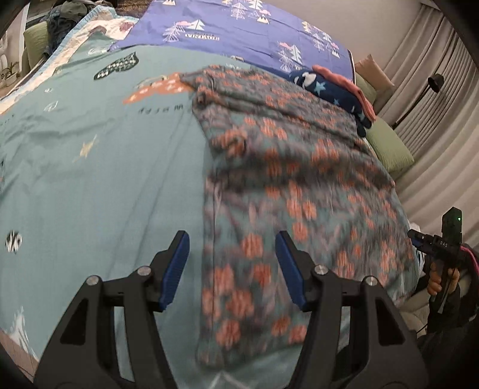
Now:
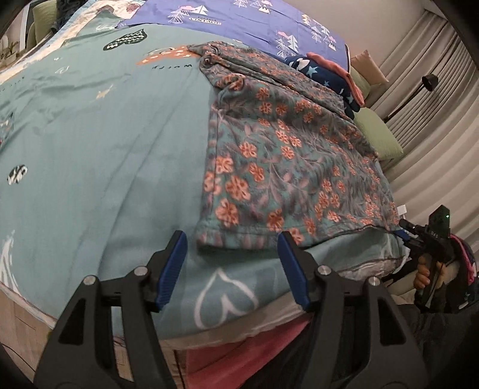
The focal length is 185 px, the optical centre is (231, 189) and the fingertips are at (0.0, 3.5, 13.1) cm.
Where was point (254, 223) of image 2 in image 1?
[257, 335]
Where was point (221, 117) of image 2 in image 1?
[219, 200]
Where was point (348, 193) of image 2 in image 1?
[364, 253]
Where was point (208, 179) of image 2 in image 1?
[206, 300]
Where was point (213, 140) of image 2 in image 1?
[209, 242]
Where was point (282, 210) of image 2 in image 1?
[289, 312]
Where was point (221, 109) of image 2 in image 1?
[218, 184]
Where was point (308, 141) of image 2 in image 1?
[323, 201]
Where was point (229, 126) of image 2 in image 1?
[229, 213]
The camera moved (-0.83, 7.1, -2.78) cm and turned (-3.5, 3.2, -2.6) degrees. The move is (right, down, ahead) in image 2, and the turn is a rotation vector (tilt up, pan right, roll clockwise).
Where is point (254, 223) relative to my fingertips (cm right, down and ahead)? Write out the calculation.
Match in image 1: (257, 335)
Lens distortion: too large to triangulate
Depth ≈ 13.1 cm
Right of the camera = (x − centre x) × depth / focal length = (254 − 231) × 13.1 / 185 = 1.6 cm
Down from the camera = (y − centre y) × depth / focal length = (223 − 189) × 13.1 / 185 = 2.4 cm
From the fingertips = (right, down, depth) − fingertips = (1.6, 2.4, 13.1) − (0.0, 3.5, 13.1) = (1.6, -1.1, 0.0) cm
If I closed now, would that point be between the fingertips? maybe
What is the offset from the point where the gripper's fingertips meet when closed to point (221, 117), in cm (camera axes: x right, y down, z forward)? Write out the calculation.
Match in image 1: (219, 200)
Lens distortion: small
Without the rotation = (219, 200) rotated by (3.5, -3.2, 2.6) degrees = (208, 188)
Disparity in y = 188 − 117 = 71 px
Pixels from centre = 188 − 189 = -1 px
Depth = (focal length × move down − pixels from centre × move ahead) / disparity = (185 × 7.1 − (-1) × (-2.78)) / 71 = (1313.5 − 2.78) / 71 = 1310.72 / 71 = 18.5 cm
Right of the camera ≈ -1.1 cm
Down from the camera ≈ -7.7 cm
From the fingertips = (right, down, depth) − fingertips = (-1.1, -7.7, 18.5) − (0.0, 3.5, 13.1) = (-1.1, -11.2, 5.4) cm
If I closed now, would that point be between the fingertips? no
